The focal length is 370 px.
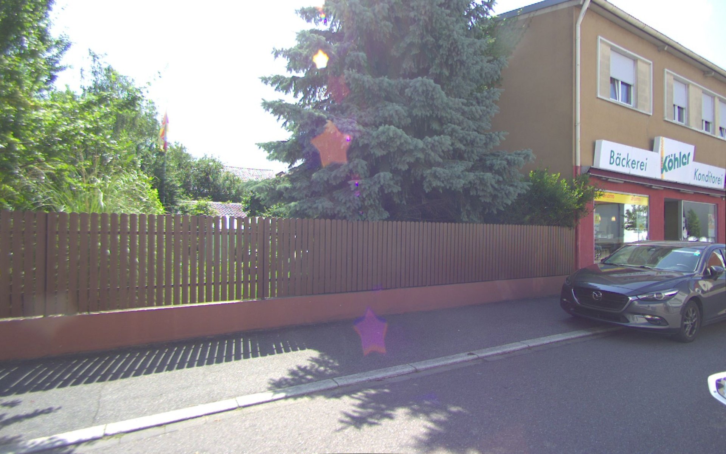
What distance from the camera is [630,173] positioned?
11163 millimetres

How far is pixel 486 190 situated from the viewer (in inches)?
272

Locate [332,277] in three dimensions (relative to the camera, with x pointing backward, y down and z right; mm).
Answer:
(-6301, 768, -555)

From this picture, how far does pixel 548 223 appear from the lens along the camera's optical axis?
9.29 metres

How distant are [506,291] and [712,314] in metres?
3.45

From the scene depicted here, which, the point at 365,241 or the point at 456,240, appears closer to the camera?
the point at 365,241

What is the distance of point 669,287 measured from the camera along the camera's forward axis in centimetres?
546

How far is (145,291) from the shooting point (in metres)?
4.92

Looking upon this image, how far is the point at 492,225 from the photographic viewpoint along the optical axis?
27.1 feet

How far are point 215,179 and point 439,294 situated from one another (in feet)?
91.5

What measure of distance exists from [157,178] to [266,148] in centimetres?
1676

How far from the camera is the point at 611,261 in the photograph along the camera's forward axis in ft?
19.3

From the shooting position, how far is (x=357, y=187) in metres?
6.21

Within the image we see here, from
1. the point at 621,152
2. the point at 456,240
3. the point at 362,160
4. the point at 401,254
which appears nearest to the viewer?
the point at 362,160

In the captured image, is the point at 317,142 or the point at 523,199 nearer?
the point at 317,142

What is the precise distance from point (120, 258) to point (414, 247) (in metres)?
4.77

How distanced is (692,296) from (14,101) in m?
9.42

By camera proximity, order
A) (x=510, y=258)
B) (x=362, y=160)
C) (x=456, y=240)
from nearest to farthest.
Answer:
(x=362, y=160) → (x=456, y=240) → (x=510, y=258)

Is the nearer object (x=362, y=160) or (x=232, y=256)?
(x=232, y=256)

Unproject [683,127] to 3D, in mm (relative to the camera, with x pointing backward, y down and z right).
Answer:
(-13496, -3548, 11509)

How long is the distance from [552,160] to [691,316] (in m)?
5.54

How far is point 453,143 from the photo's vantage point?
644 centimetres

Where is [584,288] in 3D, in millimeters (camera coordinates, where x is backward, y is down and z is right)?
(-6167, 940, 3625)
